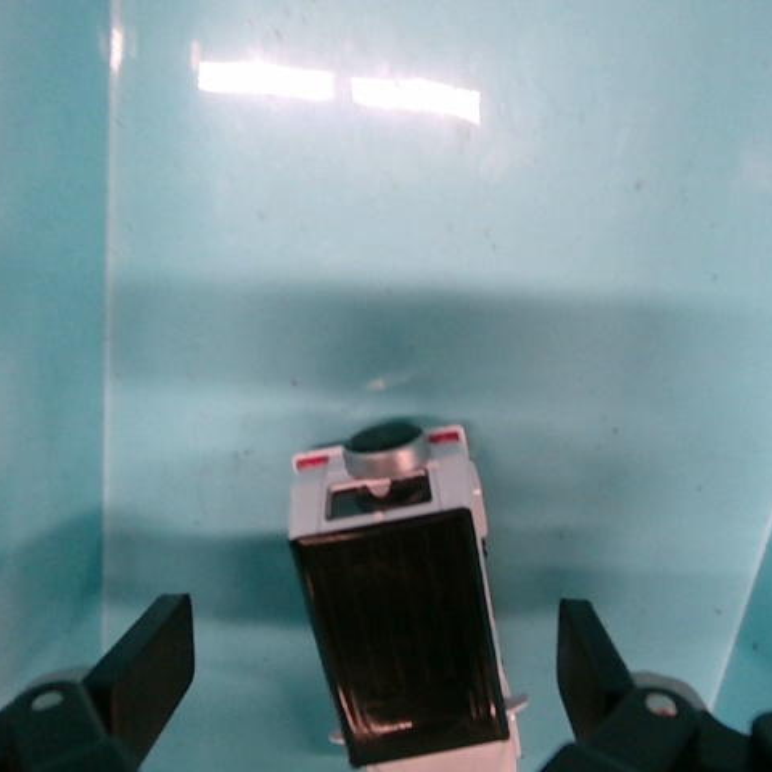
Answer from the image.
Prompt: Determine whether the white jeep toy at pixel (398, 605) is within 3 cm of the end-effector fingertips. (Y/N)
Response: Y

